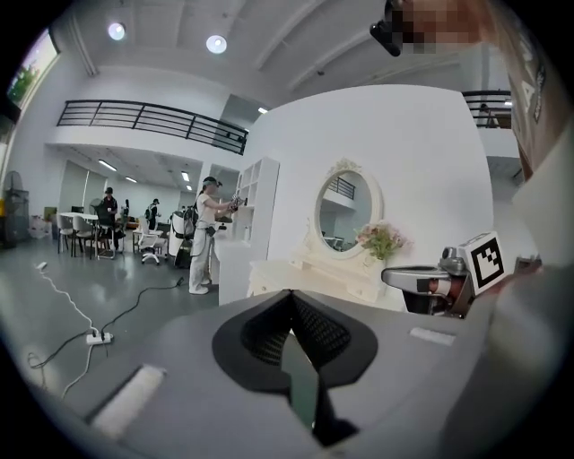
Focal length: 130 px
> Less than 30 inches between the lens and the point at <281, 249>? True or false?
false
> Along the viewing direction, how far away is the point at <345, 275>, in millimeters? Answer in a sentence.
Measured from the camera, the point at <345, 275> is 715 millimeters away.
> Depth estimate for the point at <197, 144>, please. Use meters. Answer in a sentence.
In this image, the depth of the point at <197, 144> is roughly 2.595 meters.
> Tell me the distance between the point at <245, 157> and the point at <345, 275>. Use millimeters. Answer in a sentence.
The direct distance between the point at <245, 157> and the point at <345, 275> works out to 3419 millimeters.
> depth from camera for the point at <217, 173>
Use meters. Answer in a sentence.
The point at <217, 173> appears at a camera distance of 3.726 meters.
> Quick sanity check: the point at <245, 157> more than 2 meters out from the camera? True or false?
true
